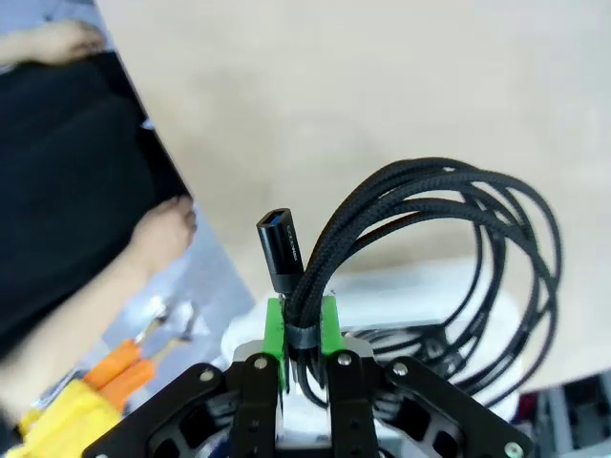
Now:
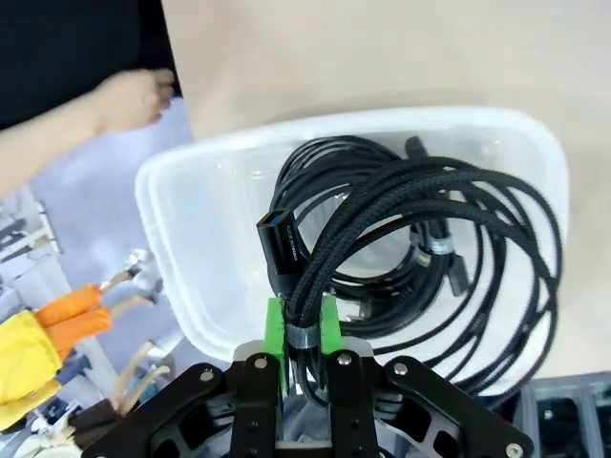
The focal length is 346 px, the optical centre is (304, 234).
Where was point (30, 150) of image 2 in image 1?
[99, 312]
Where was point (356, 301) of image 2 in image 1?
hidden
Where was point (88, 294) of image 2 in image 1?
[127, 350]
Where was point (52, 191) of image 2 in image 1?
hidden
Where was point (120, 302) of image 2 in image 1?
[159, 349]
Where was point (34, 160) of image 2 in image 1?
[106, 318]
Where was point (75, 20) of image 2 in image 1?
[97, 190]
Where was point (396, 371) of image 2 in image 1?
on the gripper
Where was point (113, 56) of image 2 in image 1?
[138, 205]
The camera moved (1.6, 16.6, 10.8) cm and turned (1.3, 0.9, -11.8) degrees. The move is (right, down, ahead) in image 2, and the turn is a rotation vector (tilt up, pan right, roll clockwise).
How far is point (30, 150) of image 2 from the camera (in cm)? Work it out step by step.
Same point in image 1: (99, 312)
Lens distortion: too large to triangulate
Depth by eye ≈ 32.7 cm
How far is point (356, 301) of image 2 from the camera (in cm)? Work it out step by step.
Same point in image 1: hidden, so can't triangulate
Depth by eye ≈ 31.6 cm
